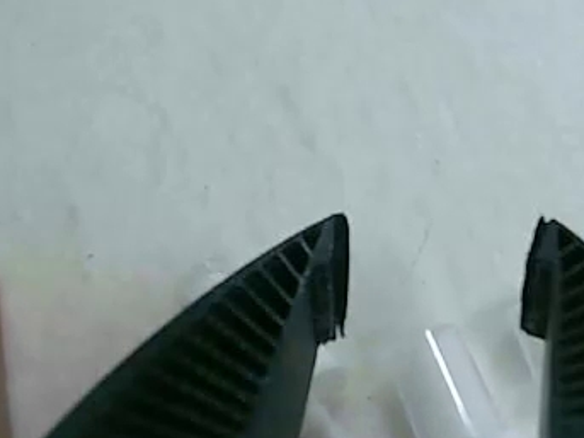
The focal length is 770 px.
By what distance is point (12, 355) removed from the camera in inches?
8.58

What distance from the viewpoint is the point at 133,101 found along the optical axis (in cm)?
24.1

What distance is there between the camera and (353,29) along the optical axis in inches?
9.10

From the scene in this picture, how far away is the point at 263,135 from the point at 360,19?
47 mm

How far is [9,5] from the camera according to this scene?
0.270 meters

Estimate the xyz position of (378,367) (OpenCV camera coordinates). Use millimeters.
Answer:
(21, 36, 192)

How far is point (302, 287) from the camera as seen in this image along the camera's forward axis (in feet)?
0.401

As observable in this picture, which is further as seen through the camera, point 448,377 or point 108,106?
point 108,106

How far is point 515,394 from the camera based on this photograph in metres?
0.182

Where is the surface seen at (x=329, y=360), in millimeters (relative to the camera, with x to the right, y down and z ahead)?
(10, 35, 196)

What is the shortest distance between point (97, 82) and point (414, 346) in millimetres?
130

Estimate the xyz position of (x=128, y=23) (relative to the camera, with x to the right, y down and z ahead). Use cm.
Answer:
(-5.3, -6.4, 25.4)

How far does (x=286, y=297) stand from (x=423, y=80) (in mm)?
118

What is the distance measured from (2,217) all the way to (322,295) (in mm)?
140

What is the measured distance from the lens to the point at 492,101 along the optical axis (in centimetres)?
21.1

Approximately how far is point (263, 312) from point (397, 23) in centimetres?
13.9

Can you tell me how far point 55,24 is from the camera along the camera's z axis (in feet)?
0.857

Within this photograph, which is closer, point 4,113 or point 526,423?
point 526,423

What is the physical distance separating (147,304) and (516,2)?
0.447 ft

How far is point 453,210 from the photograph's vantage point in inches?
7.95
